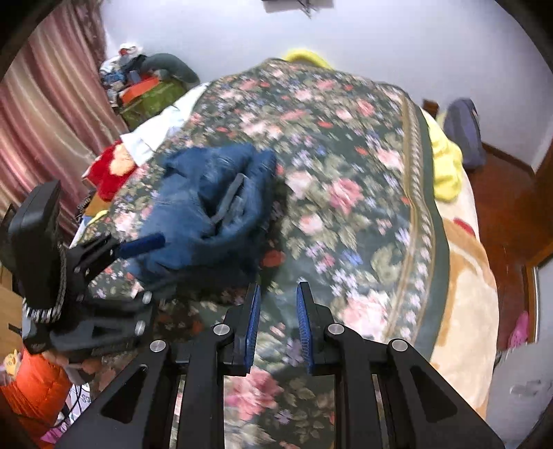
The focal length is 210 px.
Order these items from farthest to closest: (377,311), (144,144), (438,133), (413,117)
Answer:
(144,144), (413,117), (438,133), (377,311)

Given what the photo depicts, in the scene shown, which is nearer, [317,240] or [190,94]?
[317,240]

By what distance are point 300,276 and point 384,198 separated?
5.96 inches

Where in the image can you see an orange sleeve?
[35, 383]

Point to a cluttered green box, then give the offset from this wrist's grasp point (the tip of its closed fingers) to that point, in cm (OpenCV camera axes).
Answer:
(149, 100), offset (-94.0, -99.6, 97.7)

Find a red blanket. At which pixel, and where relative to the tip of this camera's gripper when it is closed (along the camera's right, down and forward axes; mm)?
(107, 169), offset (-590, -254, 404)

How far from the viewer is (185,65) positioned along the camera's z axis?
3.730 feet

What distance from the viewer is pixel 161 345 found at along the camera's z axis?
0.063 m

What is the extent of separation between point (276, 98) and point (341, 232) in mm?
496

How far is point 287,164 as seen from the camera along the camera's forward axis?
32.8 centimetres

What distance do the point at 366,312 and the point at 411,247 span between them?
0.305 ft

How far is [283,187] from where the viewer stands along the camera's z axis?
1.051ft

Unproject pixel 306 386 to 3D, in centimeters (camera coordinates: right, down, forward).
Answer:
(2.7, 14.8, 16.5)

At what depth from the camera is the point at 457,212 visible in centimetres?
30.3

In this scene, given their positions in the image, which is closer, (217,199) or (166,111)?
(217,199)

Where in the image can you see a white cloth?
(156,131)

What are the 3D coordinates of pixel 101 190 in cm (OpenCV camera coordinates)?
(-59.4, -14.1, 51.7)

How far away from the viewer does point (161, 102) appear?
120.5 cm

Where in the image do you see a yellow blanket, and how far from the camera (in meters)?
(446, 169), 0.296 meters

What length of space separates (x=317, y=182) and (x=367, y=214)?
8.7cm

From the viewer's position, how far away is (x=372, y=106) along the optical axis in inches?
15.49

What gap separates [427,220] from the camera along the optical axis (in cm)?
22.8

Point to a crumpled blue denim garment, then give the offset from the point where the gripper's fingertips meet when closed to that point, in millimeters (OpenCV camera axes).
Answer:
[207, 193], offset (-76, -78, 87)
